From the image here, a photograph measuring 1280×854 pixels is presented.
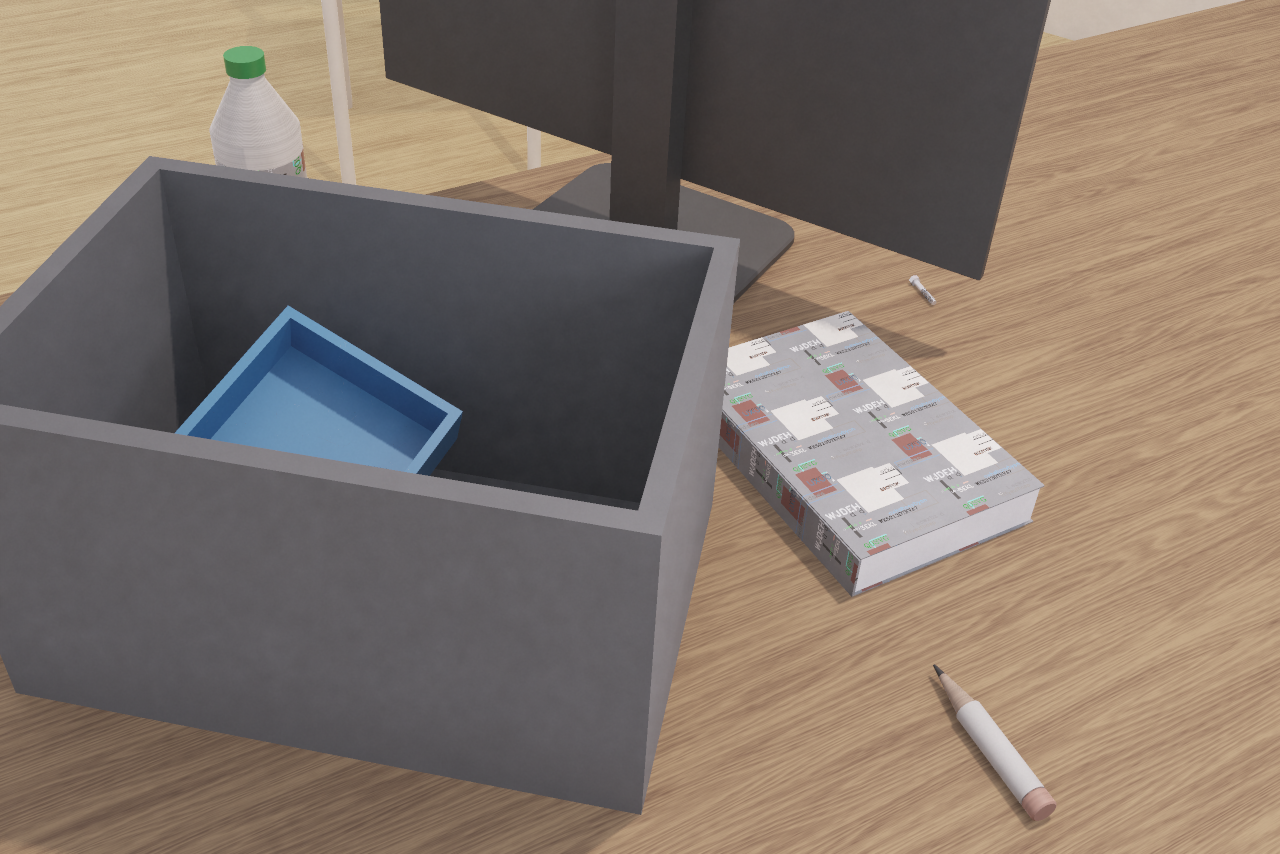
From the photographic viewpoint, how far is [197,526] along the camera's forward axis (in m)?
0.67

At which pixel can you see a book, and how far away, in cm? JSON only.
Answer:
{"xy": [865, 453], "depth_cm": 94.6}

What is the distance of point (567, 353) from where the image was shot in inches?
34.38

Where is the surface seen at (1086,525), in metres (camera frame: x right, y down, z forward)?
(0.315, 0.070, 0.951)

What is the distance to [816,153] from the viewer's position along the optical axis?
3.507 feet

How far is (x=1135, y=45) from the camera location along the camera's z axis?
158.2 centimetres

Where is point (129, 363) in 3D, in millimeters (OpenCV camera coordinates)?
(-321, -40, 845)

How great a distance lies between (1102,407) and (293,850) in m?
0.68

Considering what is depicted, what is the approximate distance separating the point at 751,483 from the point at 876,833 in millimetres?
291

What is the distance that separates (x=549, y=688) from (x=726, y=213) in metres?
0.64

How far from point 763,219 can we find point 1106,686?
0.55 metres

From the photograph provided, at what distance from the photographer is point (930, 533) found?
0.89m

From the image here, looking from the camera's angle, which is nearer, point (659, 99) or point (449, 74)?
point (659, 99)

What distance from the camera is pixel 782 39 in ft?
3.38

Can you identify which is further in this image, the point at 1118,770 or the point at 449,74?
the point at 449,74

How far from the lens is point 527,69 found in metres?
1.18

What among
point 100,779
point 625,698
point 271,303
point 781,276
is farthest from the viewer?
point 781,276

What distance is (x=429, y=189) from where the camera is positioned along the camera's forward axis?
109.48 inches
